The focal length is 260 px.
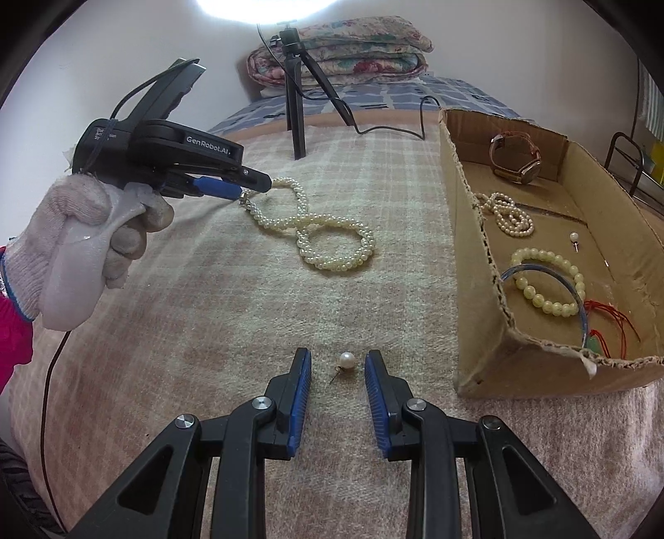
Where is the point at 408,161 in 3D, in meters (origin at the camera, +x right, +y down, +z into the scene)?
(0.082, -0.140, 0.250)

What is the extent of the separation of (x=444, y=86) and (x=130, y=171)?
1.120 metres

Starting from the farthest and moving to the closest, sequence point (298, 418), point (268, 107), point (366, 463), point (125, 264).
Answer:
point (268, 107) > point (125, 264) > point (366, 463) > point (298, 418)

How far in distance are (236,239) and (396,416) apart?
0.613ft

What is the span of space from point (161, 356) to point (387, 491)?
0.524ft

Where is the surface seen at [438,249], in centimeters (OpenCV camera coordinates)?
(7.0, -2.6, 16.1)

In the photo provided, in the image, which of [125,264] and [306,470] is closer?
[306,470]

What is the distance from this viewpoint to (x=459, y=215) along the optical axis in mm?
128

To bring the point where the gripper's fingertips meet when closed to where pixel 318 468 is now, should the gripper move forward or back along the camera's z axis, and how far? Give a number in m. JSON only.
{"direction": "back", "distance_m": 0.034}

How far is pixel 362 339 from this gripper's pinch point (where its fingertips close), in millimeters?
17

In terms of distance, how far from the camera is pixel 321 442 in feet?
0.338

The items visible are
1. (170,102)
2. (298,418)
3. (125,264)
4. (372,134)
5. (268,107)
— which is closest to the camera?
(298,418)

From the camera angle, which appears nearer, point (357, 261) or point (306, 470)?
point (306, 470)

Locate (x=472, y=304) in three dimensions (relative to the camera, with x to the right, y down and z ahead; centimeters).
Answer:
(5.8, 0.7, 9.7)

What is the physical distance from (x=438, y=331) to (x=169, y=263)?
22.8cm

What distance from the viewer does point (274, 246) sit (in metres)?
0.189

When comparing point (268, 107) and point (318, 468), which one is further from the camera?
point (268, 107)

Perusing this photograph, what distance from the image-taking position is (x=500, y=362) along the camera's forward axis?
0.224 ft

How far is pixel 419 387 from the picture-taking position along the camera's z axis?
0.367 feet

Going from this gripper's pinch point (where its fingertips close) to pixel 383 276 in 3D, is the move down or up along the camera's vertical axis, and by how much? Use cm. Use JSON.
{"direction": "up", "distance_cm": 4.4}

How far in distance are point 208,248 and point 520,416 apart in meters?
0.253

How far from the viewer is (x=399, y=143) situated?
28.4 centimetres

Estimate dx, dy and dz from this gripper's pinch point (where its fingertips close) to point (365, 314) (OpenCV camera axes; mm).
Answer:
(16, -22, 12)

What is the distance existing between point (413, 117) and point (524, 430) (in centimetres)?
45.8

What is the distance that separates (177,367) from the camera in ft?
0.449

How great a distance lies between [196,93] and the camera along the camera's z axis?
57.6 cm

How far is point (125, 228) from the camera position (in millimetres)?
131
